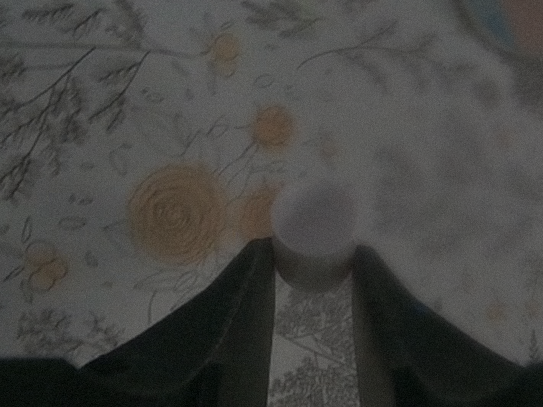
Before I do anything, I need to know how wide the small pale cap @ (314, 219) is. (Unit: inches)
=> 0.8 inches
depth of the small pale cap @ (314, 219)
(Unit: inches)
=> 5.6 inches
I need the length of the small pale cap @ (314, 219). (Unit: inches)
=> 1.1 inches
